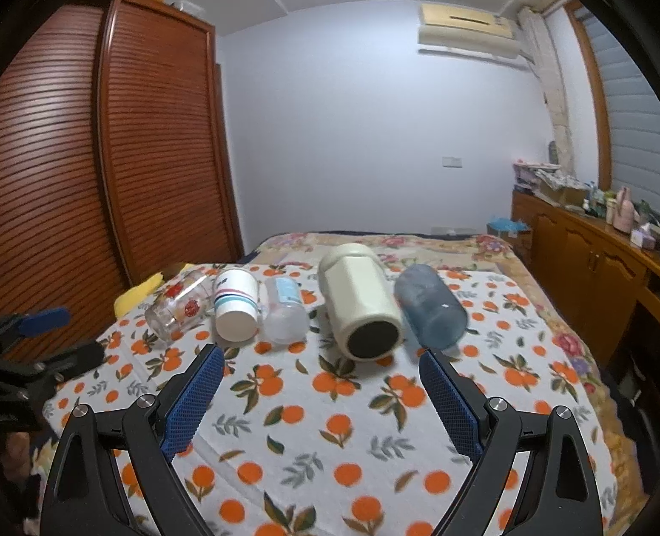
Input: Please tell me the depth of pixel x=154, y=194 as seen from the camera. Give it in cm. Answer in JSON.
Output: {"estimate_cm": 82.7}
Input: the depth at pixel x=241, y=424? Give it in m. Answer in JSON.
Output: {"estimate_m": 0.197}
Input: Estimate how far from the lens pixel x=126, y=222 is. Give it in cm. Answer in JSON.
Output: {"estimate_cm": 70.5}
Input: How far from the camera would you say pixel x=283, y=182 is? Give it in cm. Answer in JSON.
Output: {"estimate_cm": 224.2}
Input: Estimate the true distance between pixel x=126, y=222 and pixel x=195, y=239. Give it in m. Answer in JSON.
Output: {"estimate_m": 0.406}
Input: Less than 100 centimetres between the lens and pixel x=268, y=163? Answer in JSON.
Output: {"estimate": false}
